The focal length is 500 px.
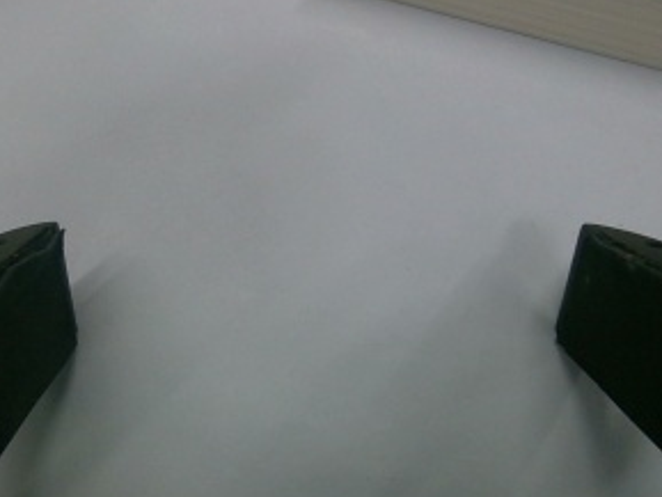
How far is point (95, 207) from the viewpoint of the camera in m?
0.102

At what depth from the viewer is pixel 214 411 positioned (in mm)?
89

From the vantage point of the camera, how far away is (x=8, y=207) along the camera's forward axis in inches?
3.95

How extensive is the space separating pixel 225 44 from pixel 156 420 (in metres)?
0.089

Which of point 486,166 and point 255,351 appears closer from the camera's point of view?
point 255,351

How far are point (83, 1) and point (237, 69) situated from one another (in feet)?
0.155

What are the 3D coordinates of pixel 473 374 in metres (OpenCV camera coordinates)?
(0.027, 0.024, 0.097)

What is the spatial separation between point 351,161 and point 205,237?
0.120ft

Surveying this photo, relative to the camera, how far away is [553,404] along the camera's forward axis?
0.316ft

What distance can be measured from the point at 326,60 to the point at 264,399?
82mm

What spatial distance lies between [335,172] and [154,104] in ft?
0.151

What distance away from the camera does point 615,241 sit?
0.081 metres

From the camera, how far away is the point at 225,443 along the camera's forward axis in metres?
0.088

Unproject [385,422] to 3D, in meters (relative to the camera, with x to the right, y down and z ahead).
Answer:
(0.010, 0.032, 0.092)

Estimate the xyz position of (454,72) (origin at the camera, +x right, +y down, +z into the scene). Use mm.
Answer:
(30, -43, 125)

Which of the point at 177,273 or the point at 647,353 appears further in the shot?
the point at 177,273

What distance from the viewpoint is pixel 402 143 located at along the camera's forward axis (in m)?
0.115

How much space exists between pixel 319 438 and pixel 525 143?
0.263 feet

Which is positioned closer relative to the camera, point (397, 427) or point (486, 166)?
point (397, 427)

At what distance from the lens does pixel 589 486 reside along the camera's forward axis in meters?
0.091

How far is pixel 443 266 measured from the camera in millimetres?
105
